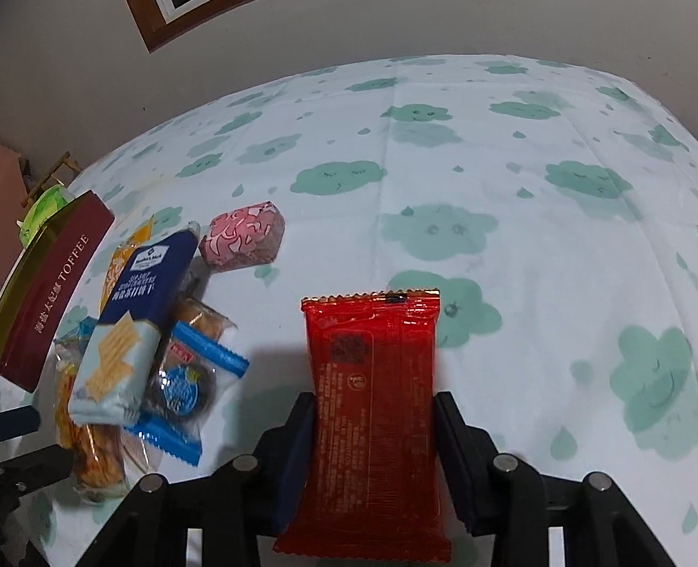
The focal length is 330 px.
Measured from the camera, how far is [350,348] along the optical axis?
12.2cm

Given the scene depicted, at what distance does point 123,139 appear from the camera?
126.2 cm

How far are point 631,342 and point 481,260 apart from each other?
8.9 cm

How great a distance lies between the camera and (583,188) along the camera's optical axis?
0.175 m

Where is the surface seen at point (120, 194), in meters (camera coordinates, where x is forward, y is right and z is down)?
(0.371, -0.327, -0.133)

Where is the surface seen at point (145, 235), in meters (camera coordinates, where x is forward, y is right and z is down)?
(0.214, -0.156, -0.040)

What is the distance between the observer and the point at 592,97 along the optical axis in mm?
265

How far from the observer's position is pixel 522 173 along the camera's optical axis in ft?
0.637

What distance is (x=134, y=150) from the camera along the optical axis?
1.674 feet

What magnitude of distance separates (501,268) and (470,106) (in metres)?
0.208

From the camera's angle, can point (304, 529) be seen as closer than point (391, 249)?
Yes

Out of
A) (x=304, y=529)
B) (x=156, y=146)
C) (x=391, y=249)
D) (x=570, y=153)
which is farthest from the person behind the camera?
(x=156, y=146)

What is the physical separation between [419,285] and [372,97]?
26.6 cm

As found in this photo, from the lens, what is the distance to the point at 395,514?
8.4 centimetres

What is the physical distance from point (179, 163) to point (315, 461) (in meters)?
0.386

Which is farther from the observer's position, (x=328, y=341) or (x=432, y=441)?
(x=328, y=341)

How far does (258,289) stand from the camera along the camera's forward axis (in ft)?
0.601

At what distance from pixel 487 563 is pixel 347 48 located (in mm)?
1249

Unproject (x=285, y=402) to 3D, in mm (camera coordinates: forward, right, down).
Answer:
(137, -29, 52)

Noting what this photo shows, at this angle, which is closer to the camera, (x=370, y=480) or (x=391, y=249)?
(x=370, y=480)

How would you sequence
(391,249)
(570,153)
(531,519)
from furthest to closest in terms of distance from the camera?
(570,153)
(391,249)
(531,519)

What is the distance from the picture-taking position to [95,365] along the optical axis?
0.122m

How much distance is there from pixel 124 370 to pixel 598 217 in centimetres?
26.7
